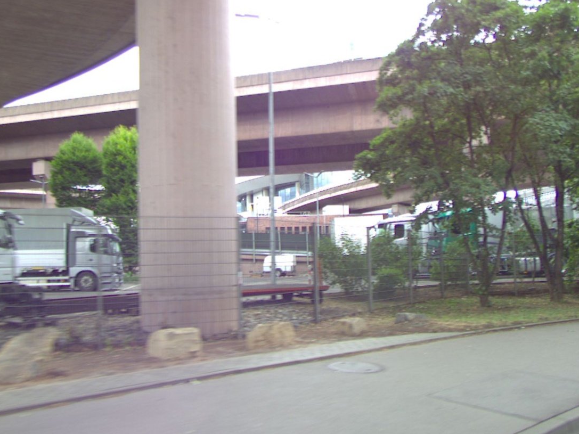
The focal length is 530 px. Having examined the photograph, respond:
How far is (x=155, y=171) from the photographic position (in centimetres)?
977

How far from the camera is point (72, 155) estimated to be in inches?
1493

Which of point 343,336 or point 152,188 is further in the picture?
point 152,188

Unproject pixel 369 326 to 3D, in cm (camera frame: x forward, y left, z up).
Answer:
(1048, -151, -204)

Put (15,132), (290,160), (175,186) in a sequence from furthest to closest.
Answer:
(290,160) > (15,132) > (175,186)

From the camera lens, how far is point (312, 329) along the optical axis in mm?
10219

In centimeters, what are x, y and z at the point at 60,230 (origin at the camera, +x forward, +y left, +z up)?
(2649, 1207, -65)

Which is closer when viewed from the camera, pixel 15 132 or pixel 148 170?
pixel 148 170

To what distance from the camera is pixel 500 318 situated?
11.1 metres

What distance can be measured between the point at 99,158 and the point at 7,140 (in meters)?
19.3

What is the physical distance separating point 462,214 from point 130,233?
31.3 ft

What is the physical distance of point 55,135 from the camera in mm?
50123

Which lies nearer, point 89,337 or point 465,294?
point 89,337

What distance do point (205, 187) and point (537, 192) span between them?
10774mm

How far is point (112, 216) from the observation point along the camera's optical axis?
8.39 m

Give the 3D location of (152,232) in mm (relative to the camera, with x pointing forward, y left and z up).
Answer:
(9698, 2583, -273)

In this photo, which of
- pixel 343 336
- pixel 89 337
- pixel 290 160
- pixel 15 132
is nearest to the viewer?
pixel 89 337

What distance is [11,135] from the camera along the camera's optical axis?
51434mm

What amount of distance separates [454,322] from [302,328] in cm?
280

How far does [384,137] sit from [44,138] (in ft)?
148

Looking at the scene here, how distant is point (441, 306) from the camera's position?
47.5ft

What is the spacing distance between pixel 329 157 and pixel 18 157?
1272 inches

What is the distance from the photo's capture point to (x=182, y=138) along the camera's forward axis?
32.0 ft
